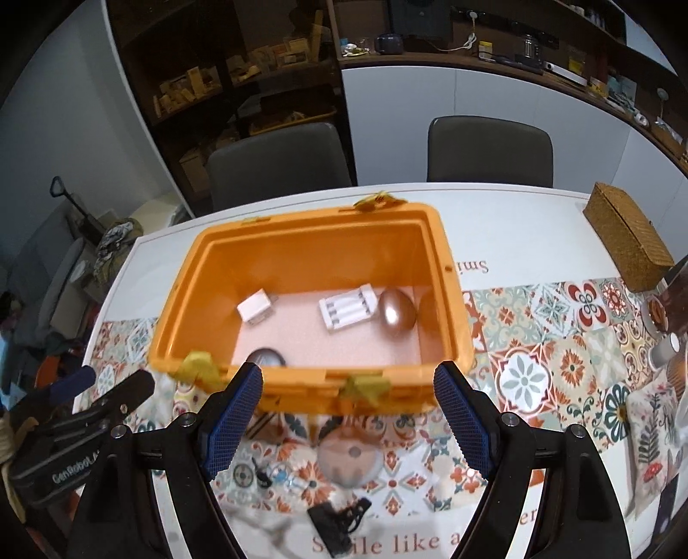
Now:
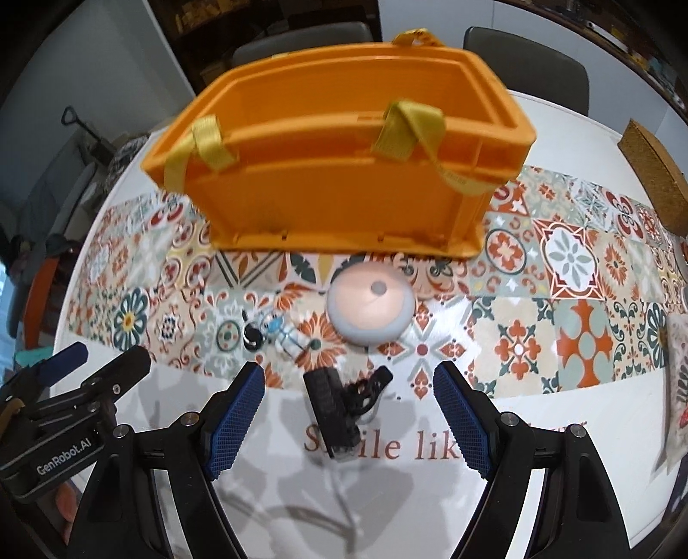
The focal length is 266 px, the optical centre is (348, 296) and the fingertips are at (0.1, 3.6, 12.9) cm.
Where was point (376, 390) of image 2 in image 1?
[360, 512]
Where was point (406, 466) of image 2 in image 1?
[387, 556]
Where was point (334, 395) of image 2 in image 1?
[330, 518]
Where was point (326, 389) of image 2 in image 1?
[324, 518]
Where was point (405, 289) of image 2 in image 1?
[375, 449]
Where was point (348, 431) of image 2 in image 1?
[342, 542]
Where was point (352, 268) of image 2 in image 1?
[334, 433]
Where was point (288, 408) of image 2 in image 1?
[297, 526]
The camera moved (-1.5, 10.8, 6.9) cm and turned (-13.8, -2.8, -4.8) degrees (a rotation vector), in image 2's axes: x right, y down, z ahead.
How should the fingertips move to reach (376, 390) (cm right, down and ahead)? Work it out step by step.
In image 1: (360, 512)
Lens distortion: too large to triangulate
Depth ≈ 19.9 cm
Right of the camera ≈ 2.3 cm
Down from the camera ≈ 7.4 cm
Offset = (right, down, depth) - fingertips = (2.3, 7.4, 19.9) - (0.1, 3.6, 12.9) = (2.2, 3.8, 7.0) cm
Is that point where the fingertips would close? no
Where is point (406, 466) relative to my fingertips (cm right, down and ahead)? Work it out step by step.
In image 1: (387, 556)
Lens distortion: too large to triangulate
Depth ≈ 18.2 cm
Right of the camera ≈ 4.8 cm
Down from the camera ≈ 14.0 cm
Offset = (right, down, depth) - fingertips = (4.8, 14.0, 18.2) - (0.1, 3.6, 12.9) = (4.7, 10.4, 5.3) cm
Is that point where the fingertips would close? no
